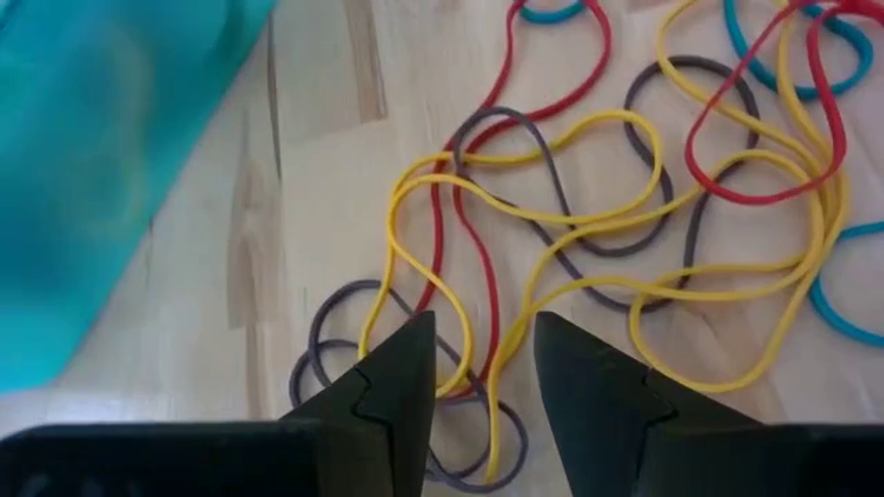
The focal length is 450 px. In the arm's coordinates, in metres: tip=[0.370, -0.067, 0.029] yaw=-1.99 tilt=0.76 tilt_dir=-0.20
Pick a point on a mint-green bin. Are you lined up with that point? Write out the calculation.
Mint-green bin: pixel (118, 66)
Spot straight below the gripper: (495, 343)
Gap right in the image ≈ -0.111 m
Gap up in the image ≈ 0.084 m
Image right, in the arm's axes = (cos(yaw), sin(yaw)) = (cos(-1.99), sin(-1.99)) = (-0.407, -0.913)
Image up, in the arm's axes = (-sin(yaw), cos(yaw)) = (0.913, -0.407)
Move = gap right × image right + gap up × image up = -0.111 × (-0.407, -0.913) + 0.084 × (0.913, -0.407) = (0.122, 0.067) m
New position = tip + move = (0.370, -0.067) + (0.122, 0.067) = (0.492, 0.000) m
Length of the move = √(0.122² + 0.067²) = 0.139 m
Lined up (within 0.02 m)? 0.139 ≥ 0.02, so no
